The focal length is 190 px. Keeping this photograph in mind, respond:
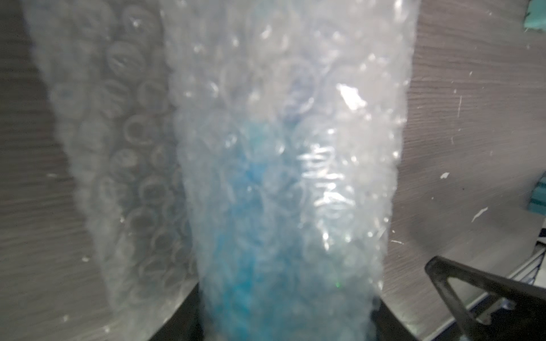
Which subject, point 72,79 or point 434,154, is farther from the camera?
point 434,154

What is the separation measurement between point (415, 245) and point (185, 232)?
19.9 cm

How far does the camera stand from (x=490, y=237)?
0.256 m

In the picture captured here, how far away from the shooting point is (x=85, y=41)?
0.200ft

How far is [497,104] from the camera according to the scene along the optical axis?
0.178 meters

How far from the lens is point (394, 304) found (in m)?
0.189

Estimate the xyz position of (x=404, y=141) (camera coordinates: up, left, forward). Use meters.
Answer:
(0.016, -0.090, 0.135)

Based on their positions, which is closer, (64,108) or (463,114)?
(64,108)

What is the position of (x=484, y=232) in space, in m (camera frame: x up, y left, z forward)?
(-0.079, -0.264, 0.241)

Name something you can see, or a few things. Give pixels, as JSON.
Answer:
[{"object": "wine bottle", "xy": [245, 206]}]

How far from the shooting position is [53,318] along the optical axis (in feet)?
0.248

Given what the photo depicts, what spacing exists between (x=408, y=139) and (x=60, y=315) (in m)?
0.204

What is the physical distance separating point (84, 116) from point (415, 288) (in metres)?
0.287

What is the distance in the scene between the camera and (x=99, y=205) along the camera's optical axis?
7.3cm

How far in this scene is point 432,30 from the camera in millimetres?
121

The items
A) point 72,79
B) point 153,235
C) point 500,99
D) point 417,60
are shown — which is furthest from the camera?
point 500,99

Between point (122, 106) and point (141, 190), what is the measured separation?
0.031 meters

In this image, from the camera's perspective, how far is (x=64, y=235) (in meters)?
0.071
